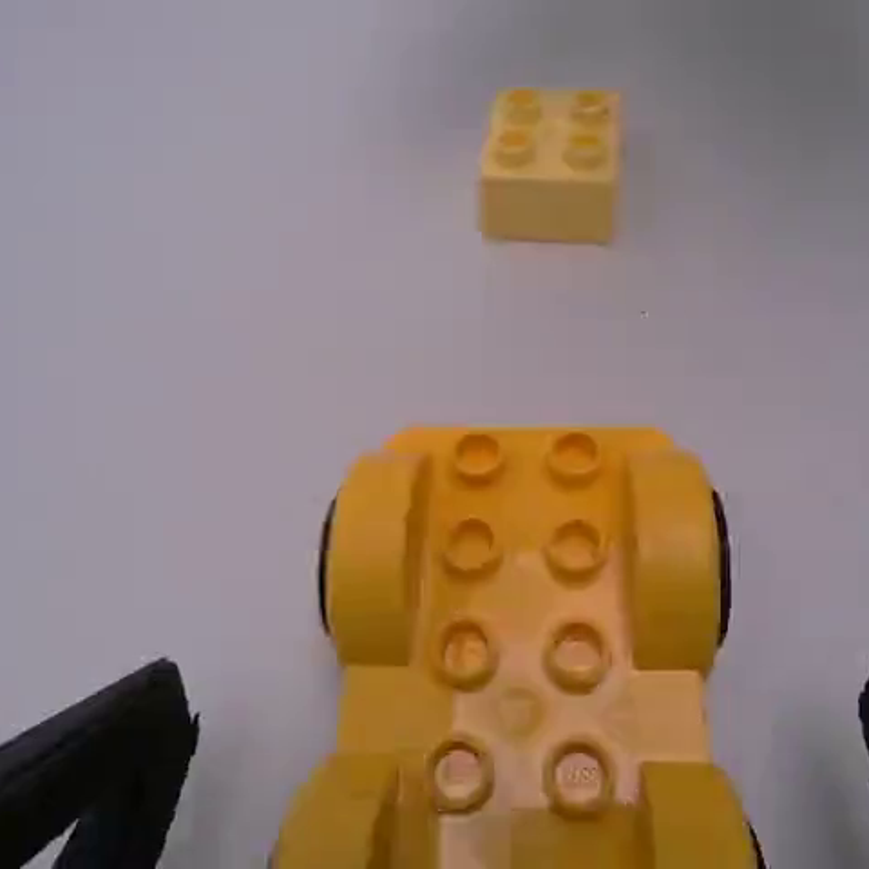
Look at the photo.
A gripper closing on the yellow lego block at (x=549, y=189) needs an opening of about 3.2 cm.
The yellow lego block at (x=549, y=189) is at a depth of 16.3 cm.
